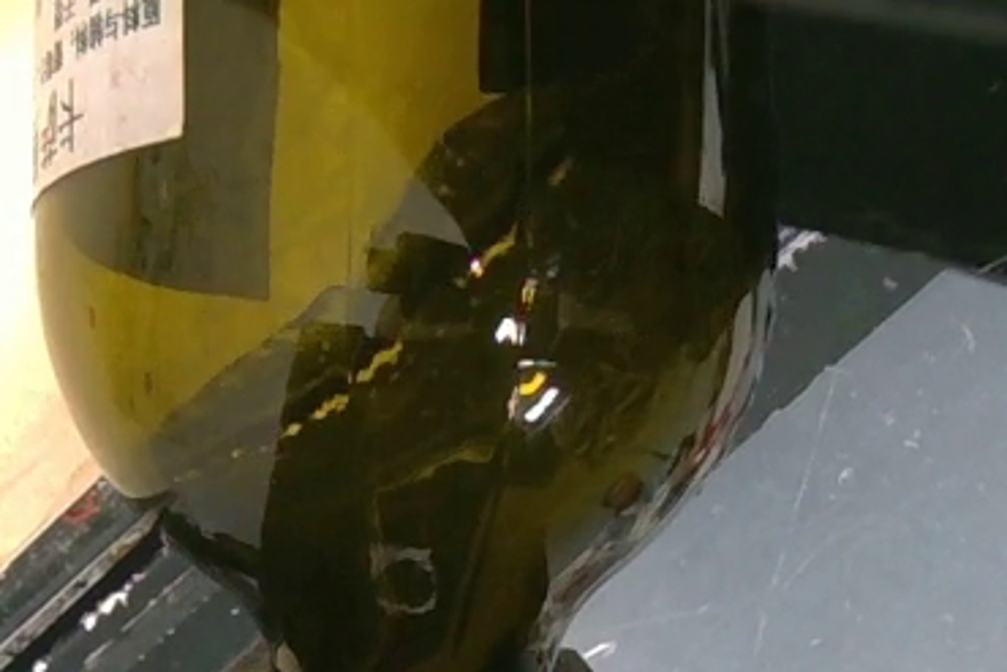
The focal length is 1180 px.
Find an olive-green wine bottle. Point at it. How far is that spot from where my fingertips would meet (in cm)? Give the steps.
Where the fingertips would meet: at (425, 659), depth ≈ 14.8 cm
Olive-green wine bottle: at (406, 270), depth ≈ 8.9 cm
Forward = object depth - fingertip depth = 8.9 - 14.8 = -5.9 cm
Right of the fingertips ≈ 0.1 cm
Down from the fingertips ≈ -3.9 cm
Distance = √(forward² + right² + down²) = √((-5.9)² + 0.1² + (-3.9)²) = 7.1 cm
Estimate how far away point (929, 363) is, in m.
0.37
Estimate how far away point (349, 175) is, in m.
0.09
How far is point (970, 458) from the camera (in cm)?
41.4
